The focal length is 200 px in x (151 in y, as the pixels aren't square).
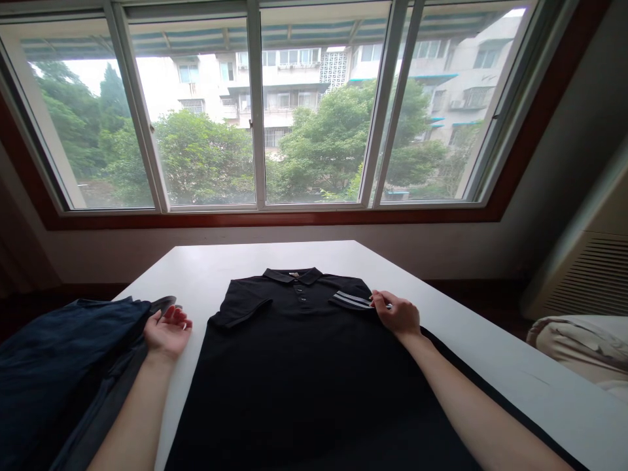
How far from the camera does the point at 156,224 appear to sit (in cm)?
134.4

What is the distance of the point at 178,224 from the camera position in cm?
139.6

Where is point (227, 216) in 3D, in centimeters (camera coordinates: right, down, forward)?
(-63.6, -18.9, 142.3)

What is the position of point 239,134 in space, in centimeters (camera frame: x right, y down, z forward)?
(-255.4, -471.2, 667.5)

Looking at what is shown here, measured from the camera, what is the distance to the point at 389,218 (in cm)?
175.3

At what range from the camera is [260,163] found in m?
1.236

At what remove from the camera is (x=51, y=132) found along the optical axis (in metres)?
0.961

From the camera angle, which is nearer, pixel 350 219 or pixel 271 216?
pixel 271 216

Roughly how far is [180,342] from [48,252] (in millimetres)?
2253

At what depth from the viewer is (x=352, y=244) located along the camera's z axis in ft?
3.449

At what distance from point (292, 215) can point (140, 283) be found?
1150 mm

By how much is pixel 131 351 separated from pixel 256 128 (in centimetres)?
140.3

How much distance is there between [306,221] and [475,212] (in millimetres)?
1253

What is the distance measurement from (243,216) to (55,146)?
147.9 cm

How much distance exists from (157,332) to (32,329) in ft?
0.921

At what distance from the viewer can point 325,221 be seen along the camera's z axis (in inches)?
65.27

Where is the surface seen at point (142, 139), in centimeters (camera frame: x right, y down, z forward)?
(-102.8, -79.2, 101.2)

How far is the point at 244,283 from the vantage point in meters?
0.599

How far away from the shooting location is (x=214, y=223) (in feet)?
4.866
